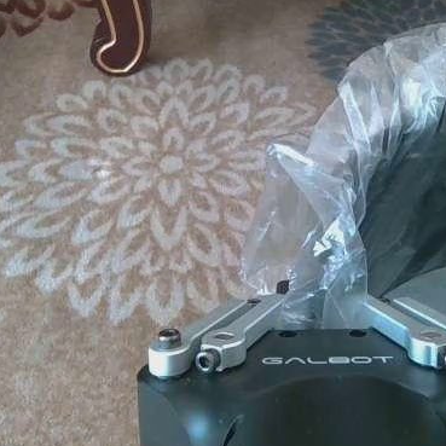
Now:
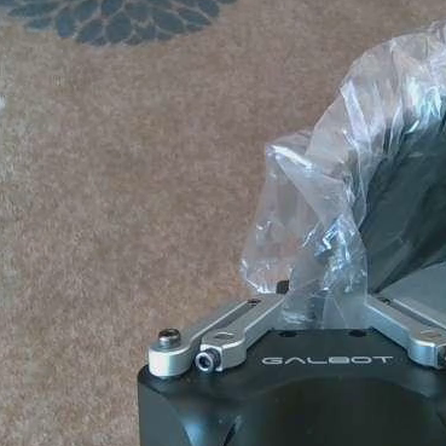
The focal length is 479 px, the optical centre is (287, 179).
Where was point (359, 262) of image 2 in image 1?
moved
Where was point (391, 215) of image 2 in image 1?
moved
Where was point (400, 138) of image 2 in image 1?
moved
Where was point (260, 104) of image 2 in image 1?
out of view
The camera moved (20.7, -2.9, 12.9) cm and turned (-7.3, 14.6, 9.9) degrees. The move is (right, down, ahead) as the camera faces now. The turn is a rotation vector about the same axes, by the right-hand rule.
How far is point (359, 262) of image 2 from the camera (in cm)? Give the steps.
Same point in image 1: it moved, so can't triangulate
Depth ≈ 16.8 cm
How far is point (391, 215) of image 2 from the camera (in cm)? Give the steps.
Same point in image 1: it moved, so can't triangulate
Depth ≈ 21.7 cm
